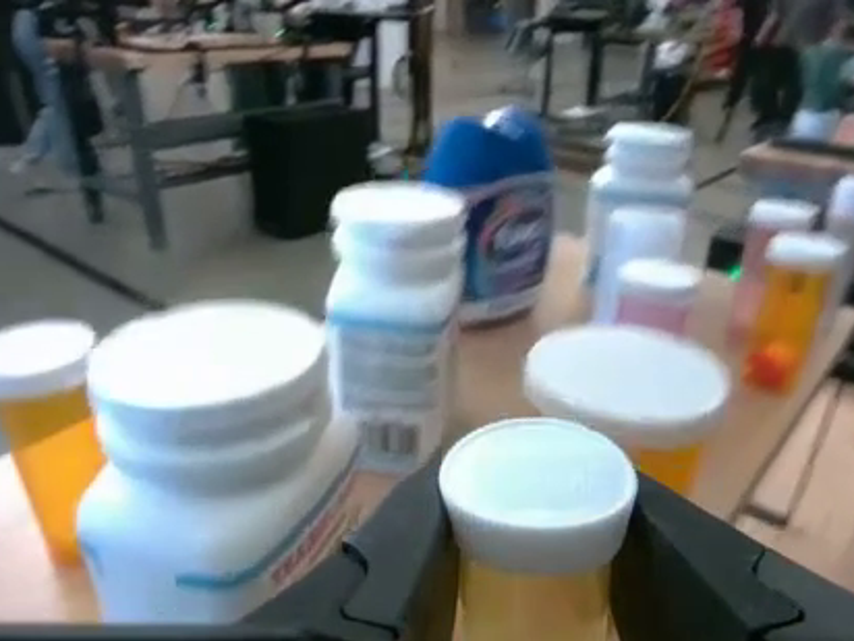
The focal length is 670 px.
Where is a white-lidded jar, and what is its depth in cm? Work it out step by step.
Location: (627, 395)
Opposite edges: (537, 342), (711, 429)
Span in the image = sqrt((711 - 537)^2 + (429 - 342)^2) = 195 px
Physical span ≈ 4.4 cm
Depth = focal length * physical span / span in the image = 670 * 4.4 / 195 = 15.1 cm
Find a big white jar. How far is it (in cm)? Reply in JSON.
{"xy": [216, 467], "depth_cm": 10.2}
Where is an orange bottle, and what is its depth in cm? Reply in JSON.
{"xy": [40, 415], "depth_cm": 15.3}
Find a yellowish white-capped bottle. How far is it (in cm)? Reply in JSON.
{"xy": [537, 592], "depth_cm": 9.0}
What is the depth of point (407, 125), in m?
4.42
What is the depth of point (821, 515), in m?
0.44
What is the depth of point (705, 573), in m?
0.07
